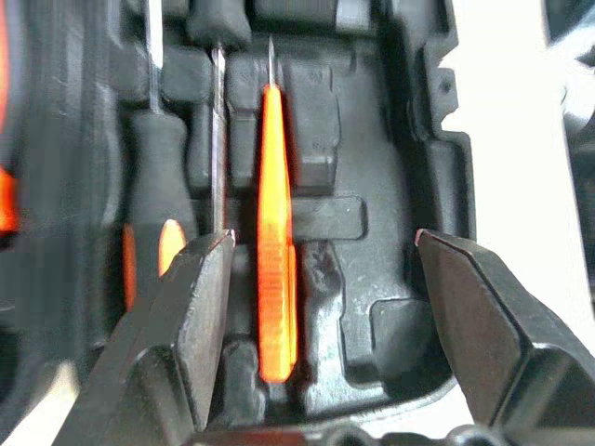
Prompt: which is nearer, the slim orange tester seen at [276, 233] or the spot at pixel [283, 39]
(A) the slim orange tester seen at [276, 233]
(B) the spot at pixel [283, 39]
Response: (A) the slim orange tester seen at [276, 233]

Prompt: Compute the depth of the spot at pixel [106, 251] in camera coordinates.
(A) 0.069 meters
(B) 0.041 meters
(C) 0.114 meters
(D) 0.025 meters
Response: (C) 0.114 meters

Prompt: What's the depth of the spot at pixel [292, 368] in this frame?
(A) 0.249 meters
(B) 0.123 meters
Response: (B) 0.123 meters

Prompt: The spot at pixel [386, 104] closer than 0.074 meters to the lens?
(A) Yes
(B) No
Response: (B) No

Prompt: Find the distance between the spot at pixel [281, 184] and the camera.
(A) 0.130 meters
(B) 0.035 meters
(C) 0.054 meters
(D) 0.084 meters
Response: (A) 0.130 meters

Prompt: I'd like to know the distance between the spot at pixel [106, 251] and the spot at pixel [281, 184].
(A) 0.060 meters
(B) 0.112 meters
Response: (A) 0.060 meters

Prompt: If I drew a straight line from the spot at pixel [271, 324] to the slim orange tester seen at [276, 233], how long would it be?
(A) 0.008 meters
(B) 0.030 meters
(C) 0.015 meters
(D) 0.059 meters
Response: (B) 0.030 meters

